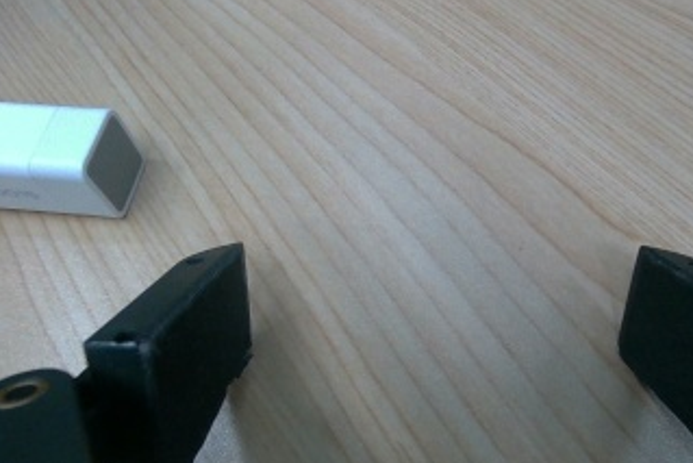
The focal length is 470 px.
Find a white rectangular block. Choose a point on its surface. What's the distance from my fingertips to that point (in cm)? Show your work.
Where the fingertips would meet: at (425, 279), depth ≈ 11.2 cm
White rectangular block: at (48, 159), depth ≈ 9.9 cm
Ahead = object depth − fingertip depth = 9.9 − 11.2 = -1.3 cm
Right of the fingertips ≈ -8.0 cm
Down from the fingertips ≈ -2.6 cm
Straight-line distance = √(ahead² + right² + down²) = √((-1.3)² + (-8.0)² + (-2.6)²) = 8.5 cm
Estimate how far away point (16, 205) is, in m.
0.111
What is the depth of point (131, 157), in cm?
11.6
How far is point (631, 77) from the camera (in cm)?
13.8
